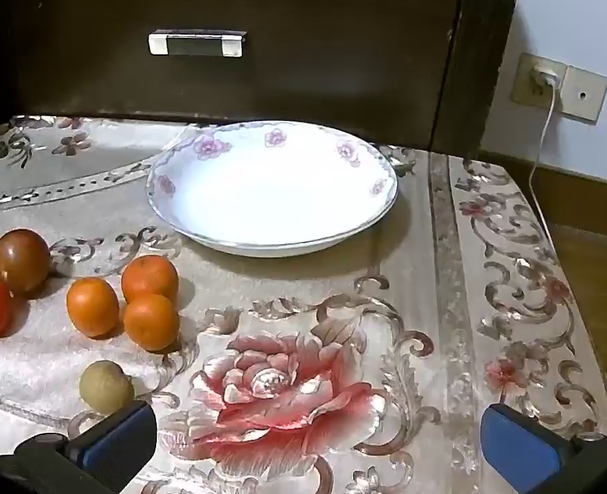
Question: What's the range from the camera to point (43, 91) (centimetres)? Number only.
Answer: 48.6

Question: Can you estimate how far point (373, 181) is from point (180, 346) (centimetres)? Number only.
Answer: 19.2

Question: Would point (485, 319) be more than 60 cm from the camera in this shot? True or false?
Answer: false

Question: What's the distance between point (58, 129) and point (396, 471) (centimetres)? Number only.
Answer: 46.3

Question: I'd like the distance from the camera to point (373, 181). Measure in centimetres. Number only.
Answer: 37.9

Question: Point (58, 129) vs point (180, 346): is the first one nearer the camera? True or false?
Answer: false

Question: the depth at point (66, 433) (centimetres)? Number only.
Answer: 22.1

